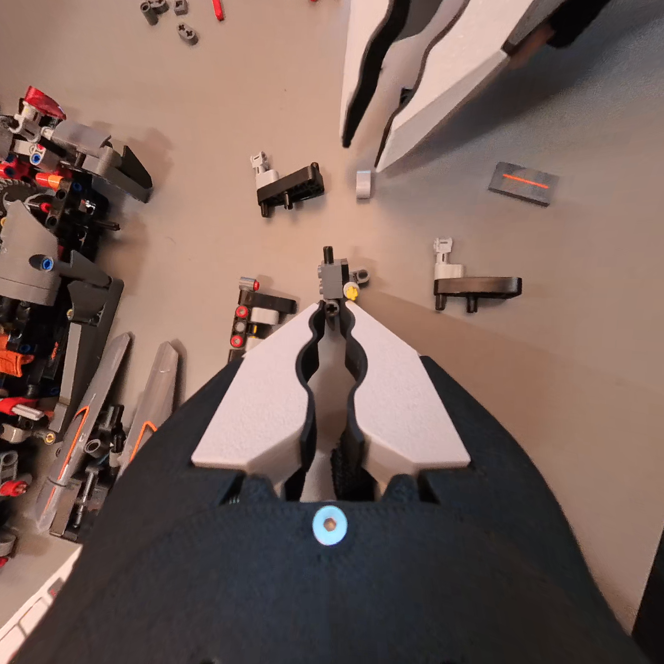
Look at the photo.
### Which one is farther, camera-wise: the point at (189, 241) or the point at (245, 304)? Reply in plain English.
Out of the point at (189, 241) and the point at (245, 304), the one further from the camera is the point at (189, 241).

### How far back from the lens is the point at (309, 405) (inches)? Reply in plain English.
Measured from the camera, the point at (309, 405) is 3.0 inches away.

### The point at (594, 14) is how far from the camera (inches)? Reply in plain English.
As far as I can tell, the point at (594, 14) is 4.4 inches from the camera.

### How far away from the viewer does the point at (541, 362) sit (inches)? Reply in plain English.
The estimated depth of the point at (541, 362) from the camera is 5.7 inches.

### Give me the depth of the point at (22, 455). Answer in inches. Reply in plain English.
Measured from the camera, the point at (22, 455) is 6.8 inches away.

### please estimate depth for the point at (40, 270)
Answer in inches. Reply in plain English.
The distance from the camera to the point at (40, 270) is 5.4 inches.

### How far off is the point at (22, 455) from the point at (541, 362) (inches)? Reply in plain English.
The segment joining the point at (541, 362) and the point at (22, 455) has a length of 12.1 inches.

